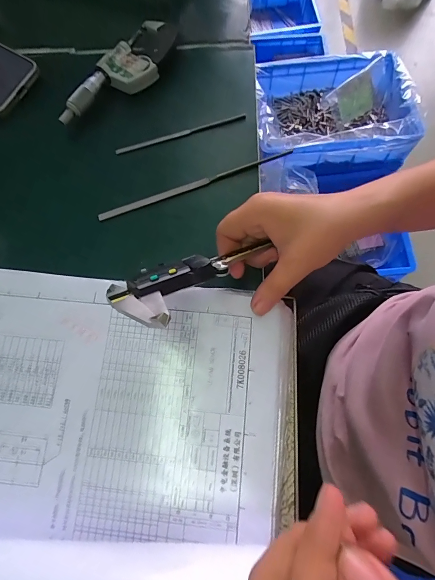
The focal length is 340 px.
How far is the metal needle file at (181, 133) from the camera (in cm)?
35.1
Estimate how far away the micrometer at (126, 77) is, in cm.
37.1
